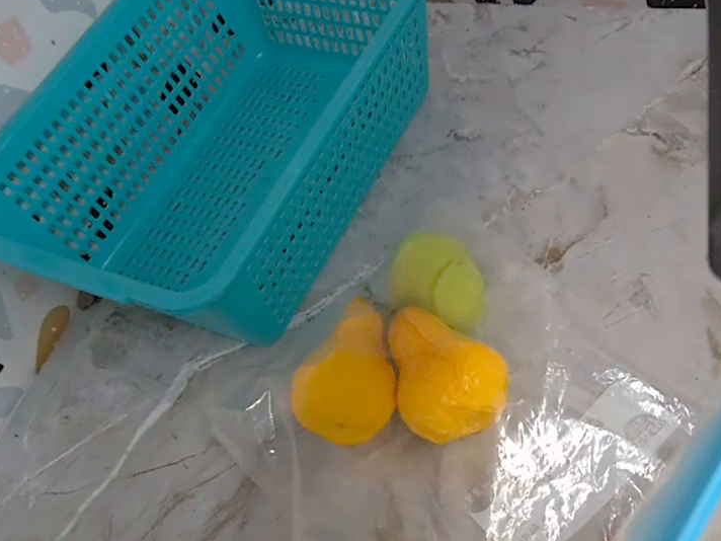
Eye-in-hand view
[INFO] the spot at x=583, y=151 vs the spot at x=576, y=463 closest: the spot at x=576, y=463
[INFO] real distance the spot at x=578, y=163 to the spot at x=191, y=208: 13.4 in
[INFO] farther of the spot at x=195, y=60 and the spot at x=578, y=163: the spot at x=195, y=60
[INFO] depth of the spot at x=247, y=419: 20.9 in
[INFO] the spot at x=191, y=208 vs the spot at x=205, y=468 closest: the spot at x=205, y=468
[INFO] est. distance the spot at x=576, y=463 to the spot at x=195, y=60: 20.1 in
